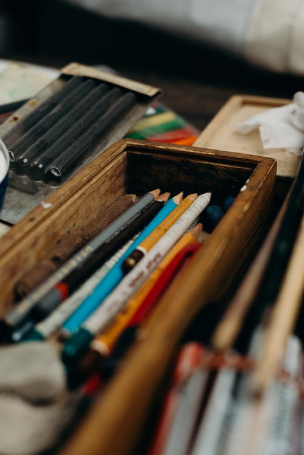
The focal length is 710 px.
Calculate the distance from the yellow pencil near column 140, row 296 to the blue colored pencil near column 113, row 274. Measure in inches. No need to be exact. 1 inch
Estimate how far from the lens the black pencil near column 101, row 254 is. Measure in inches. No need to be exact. 17 inches
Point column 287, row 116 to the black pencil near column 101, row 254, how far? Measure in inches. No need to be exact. 9 inches
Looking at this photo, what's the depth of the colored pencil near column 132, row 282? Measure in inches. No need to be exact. 16 inches
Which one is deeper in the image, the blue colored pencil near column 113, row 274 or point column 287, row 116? point column 287, row 116
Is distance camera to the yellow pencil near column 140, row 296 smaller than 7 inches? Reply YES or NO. NO
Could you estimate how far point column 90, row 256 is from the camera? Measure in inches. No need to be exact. 17 inches
